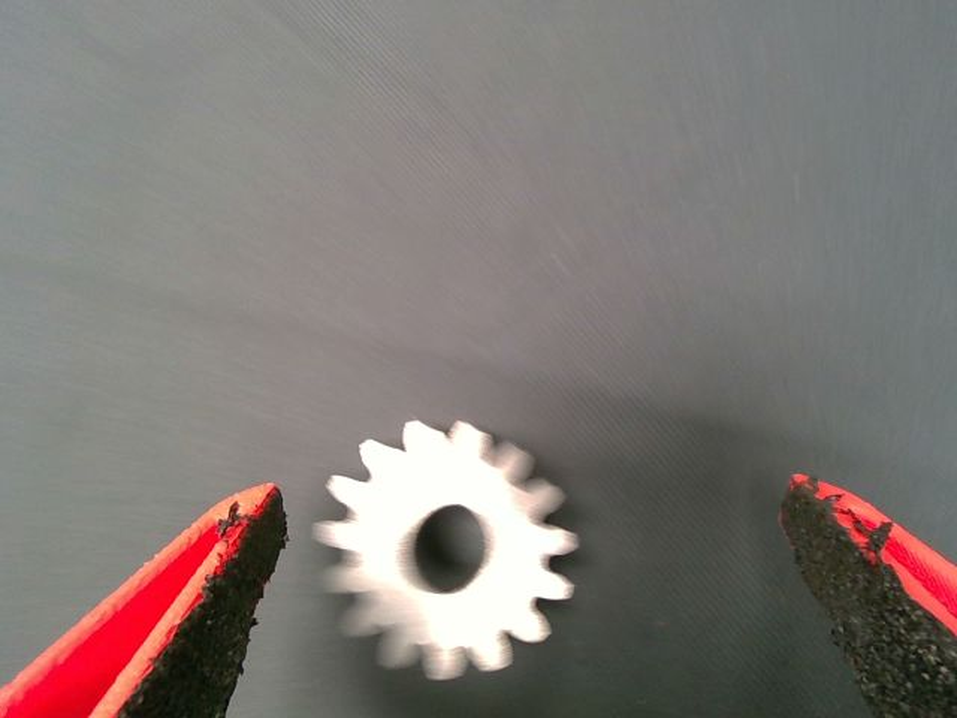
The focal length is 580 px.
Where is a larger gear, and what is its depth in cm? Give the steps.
Pixel: (456, 470)
Edges: (408, 424), (487, 669)
Size in the image = sqrt((487 - 408)^2 + (669 - 424)^2) = 257 px
Actual size: about 4.4 cm
Distance = focal length * actual size / size in the image = 580 * 4.4 / 257 = 9.9 cm
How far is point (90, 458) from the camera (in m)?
0.13
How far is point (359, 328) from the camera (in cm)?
12.9
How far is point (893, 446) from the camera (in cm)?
11.6
